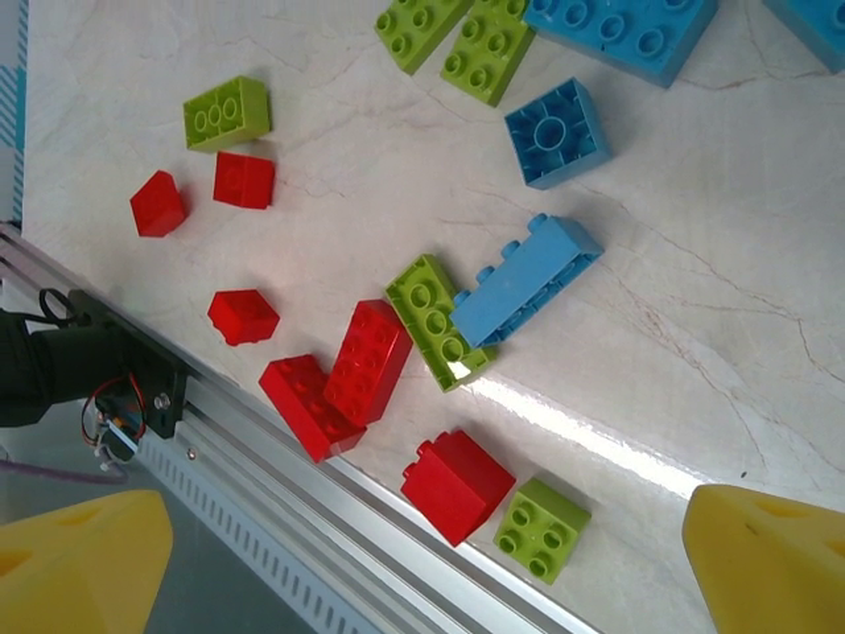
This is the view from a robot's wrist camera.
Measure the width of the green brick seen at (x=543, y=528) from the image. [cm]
3.1 cm
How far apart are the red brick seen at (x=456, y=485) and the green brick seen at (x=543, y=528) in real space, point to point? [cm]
4.2 cm
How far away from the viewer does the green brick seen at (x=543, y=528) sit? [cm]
22.8 cm
